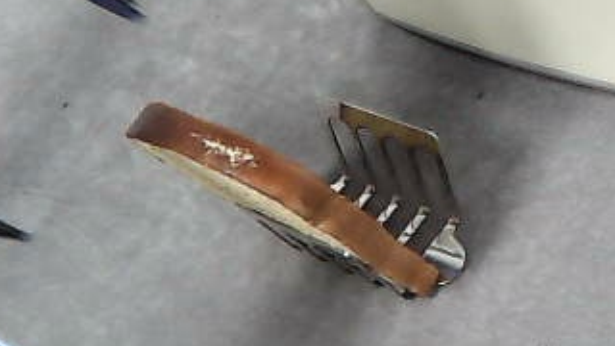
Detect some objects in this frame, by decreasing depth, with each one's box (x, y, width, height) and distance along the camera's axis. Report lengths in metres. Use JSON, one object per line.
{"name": "metal toast rack", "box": [259, 102, 208, 196], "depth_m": 0.473}
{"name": "bread slice", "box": [127, 102, 311, 194], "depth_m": 0.308}

